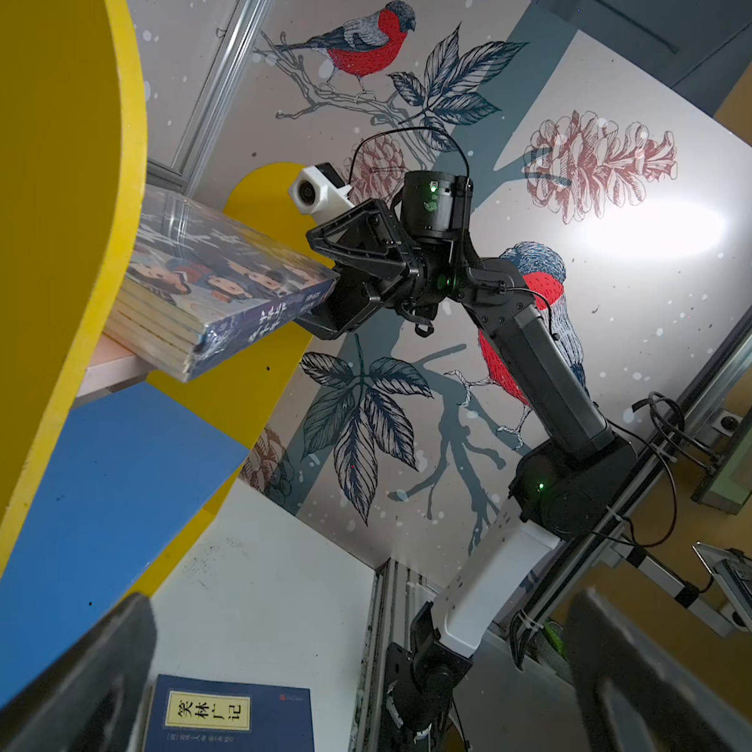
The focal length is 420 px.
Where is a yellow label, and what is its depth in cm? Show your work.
Pixel: (193, 711)
Opposite edges: (166, 708), (249, 715)
Size in pixels = √((249 - 166)² + (715 - 708)²) = 83 px
True size ≈ 9.0 cm
Distance = focal length · true size / size in pixels = 420 · 9.0 / 83 = 45.5 cm
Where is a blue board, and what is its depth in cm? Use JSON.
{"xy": [140, 465], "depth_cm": 51.8}
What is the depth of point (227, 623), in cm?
57.3
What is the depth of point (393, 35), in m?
0.710
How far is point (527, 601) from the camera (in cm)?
88.7
